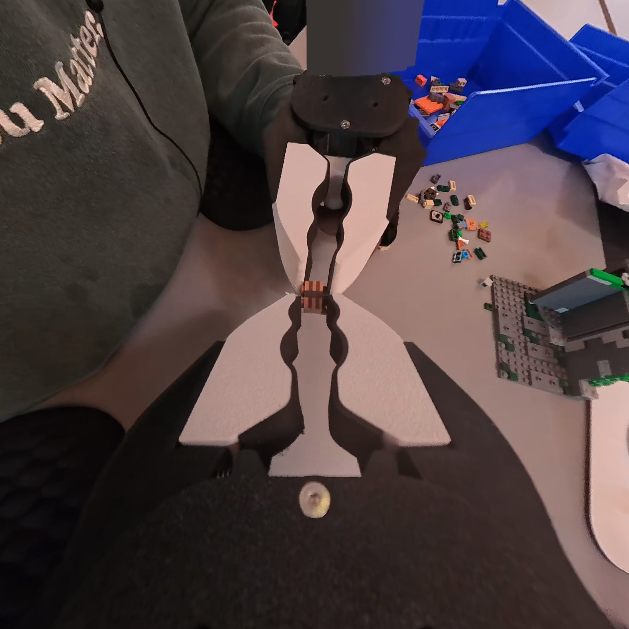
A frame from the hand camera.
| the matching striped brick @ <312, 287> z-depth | 5.6 inches. |
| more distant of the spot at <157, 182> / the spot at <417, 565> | The spot at <157, 182>. |
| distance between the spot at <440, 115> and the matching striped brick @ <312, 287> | 18.4 inches. |
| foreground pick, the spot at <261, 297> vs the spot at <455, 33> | The spot at <261, 297>. |
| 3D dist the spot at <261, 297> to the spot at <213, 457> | 8.0 inches. |
